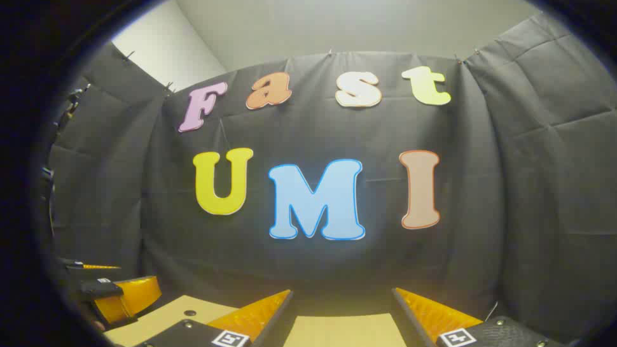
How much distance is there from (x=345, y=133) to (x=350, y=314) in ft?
2.23

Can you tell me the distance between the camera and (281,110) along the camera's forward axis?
0.77m

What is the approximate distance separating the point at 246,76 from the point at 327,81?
0.42 m

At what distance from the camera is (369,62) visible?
0.79 meters

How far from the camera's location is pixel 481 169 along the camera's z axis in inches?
20.32

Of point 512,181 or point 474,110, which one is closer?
point 512,181

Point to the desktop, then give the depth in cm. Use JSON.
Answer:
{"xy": [346, 345], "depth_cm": 36.2}

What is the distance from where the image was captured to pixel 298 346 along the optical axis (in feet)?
1.22

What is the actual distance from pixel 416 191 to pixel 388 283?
0.34 metres

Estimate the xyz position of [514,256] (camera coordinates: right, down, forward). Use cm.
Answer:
(63.1, 25.1, 35.3)

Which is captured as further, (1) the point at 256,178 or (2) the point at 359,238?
(1) the point at 256,178

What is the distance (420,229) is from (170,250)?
1033 mm

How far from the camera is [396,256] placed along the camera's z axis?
20.73 inches

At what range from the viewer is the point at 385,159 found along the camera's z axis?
61.1 centimetres

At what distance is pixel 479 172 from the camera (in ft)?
1.69

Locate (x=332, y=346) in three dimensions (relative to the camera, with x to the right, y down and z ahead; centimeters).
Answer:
(4.3, 50.2, 36.3)

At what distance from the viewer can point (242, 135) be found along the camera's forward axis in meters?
0.78

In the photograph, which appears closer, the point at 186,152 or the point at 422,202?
the point at 422,202
